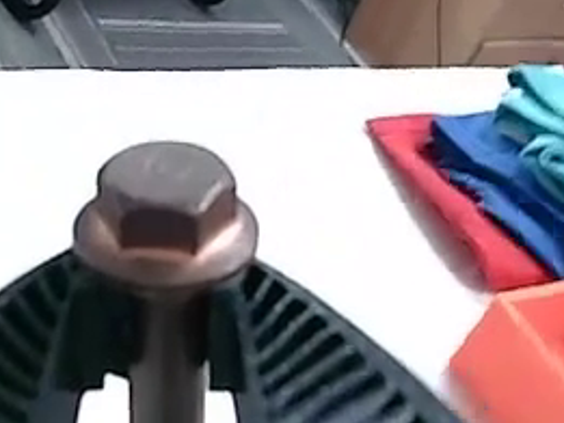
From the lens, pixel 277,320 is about 0.108 meters away.
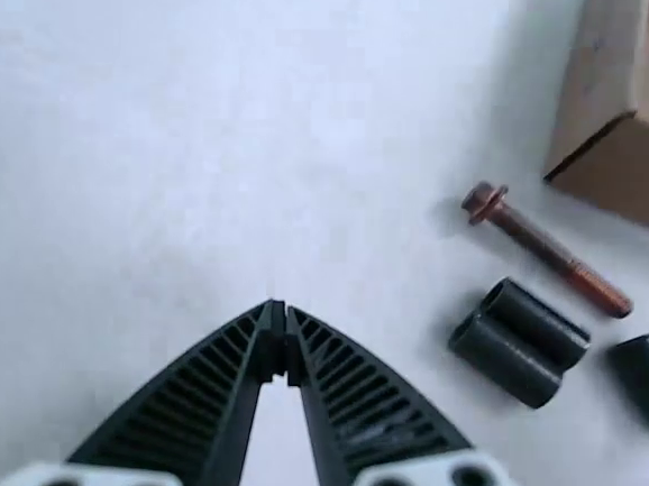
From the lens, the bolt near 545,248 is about 0.192 meters away.
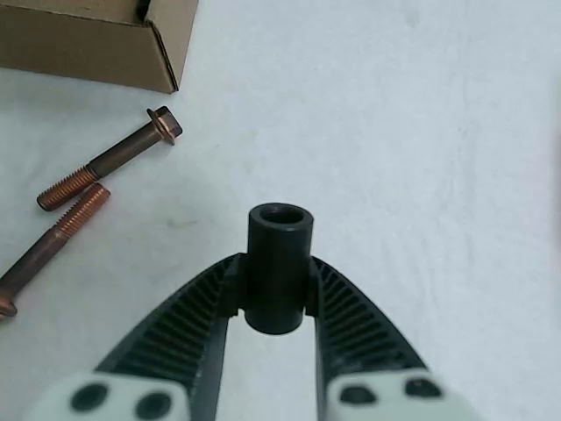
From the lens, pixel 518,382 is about 0.189 meters away.
